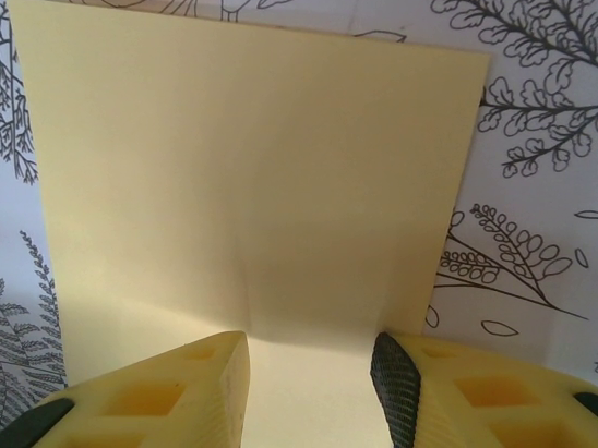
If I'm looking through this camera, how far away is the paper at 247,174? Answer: 9cm
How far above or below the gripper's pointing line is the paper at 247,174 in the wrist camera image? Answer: 4cm up
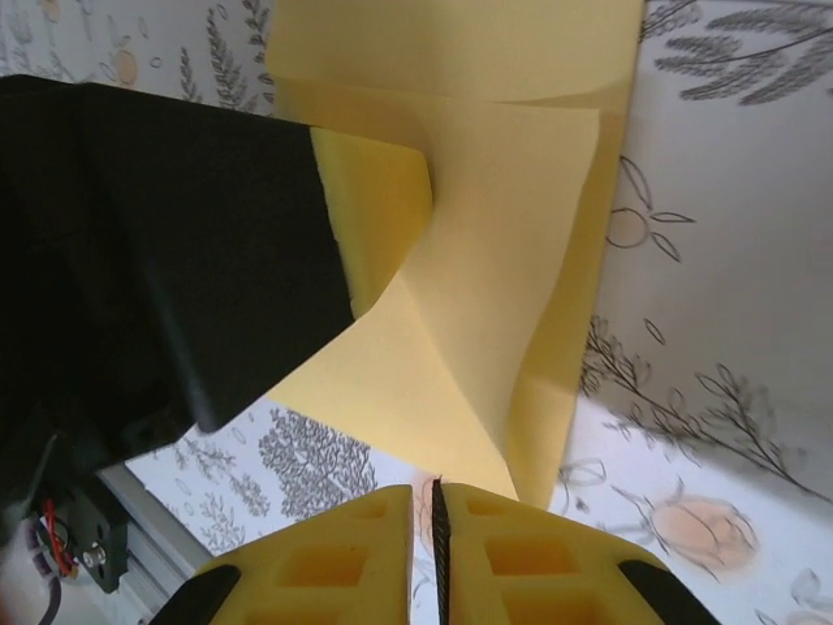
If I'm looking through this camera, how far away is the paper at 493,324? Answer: 12cm
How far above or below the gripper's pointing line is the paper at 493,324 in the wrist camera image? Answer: 2cm up
